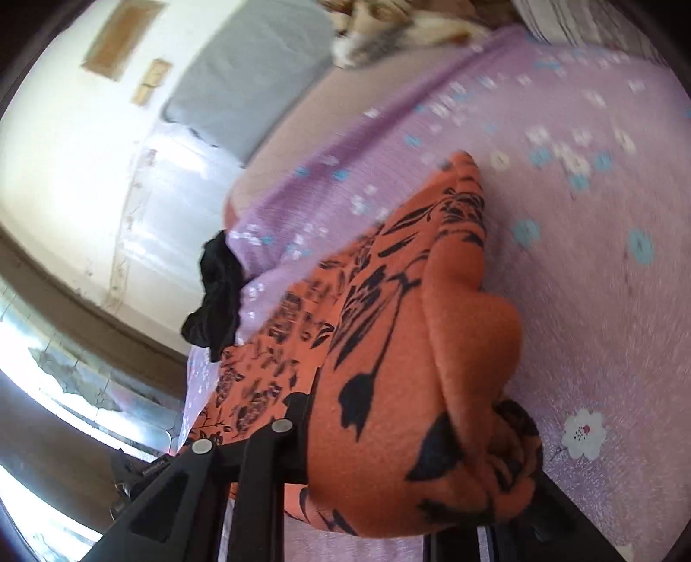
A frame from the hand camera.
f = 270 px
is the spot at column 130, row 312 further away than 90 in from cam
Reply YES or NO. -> NO
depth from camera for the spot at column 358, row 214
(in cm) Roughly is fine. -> That's 37 cm.
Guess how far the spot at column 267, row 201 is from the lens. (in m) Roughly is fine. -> About 0.49 m from the camera.
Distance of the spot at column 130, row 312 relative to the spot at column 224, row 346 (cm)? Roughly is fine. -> That's roughly 95 cm.
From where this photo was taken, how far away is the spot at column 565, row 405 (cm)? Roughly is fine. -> About 9 cm from the camera.
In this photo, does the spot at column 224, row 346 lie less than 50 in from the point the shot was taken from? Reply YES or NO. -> YES
